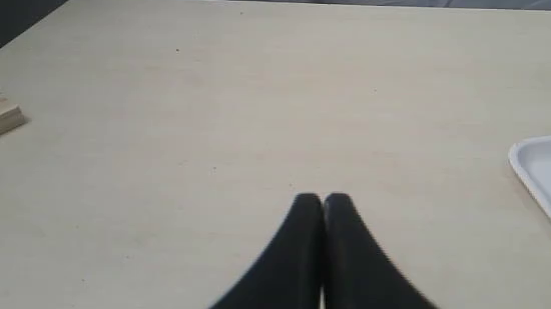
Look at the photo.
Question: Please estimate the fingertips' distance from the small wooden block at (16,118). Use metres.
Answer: Approx. 0.399 m

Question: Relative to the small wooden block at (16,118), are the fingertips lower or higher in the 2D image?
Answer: Lower

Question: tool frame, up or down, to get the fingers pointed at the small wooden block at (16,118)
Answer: Down

